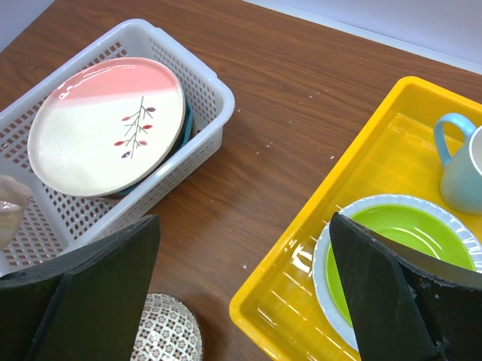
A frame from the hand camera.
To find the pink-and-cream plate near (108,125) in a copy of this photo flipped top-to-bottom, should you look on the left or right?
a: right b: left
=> b: left
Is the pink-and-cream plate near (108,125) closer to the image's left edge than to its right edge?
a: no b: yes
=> b: yes
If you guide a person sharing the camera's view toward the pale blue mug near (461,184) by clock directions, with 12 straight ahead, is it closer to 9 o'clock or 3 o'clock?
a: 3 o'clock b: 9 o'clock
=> a: 3 o'clock
